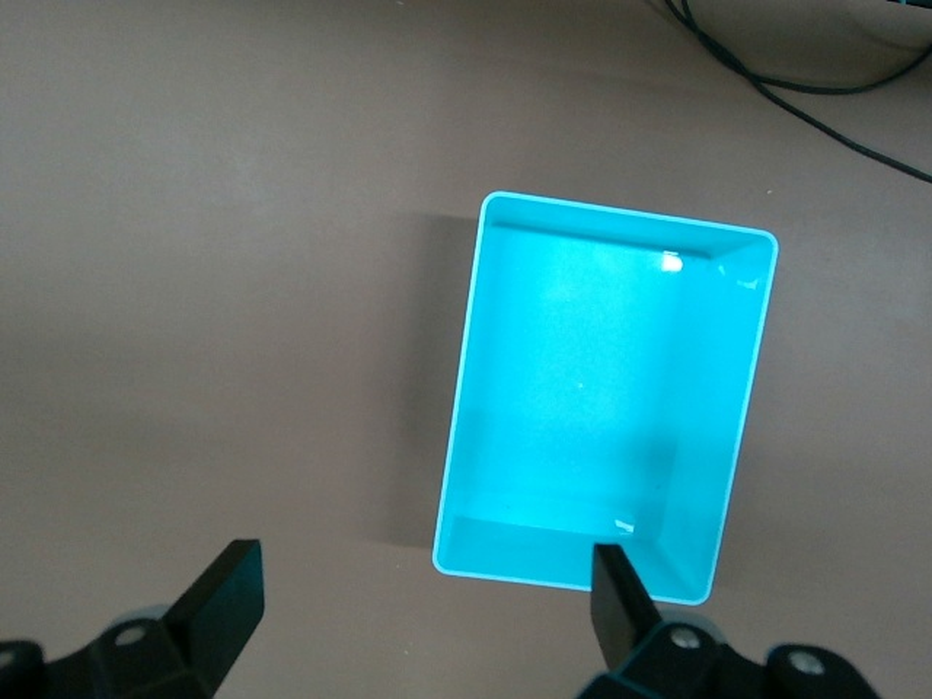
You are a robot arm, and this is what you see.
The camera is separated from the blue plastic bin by 22 in.
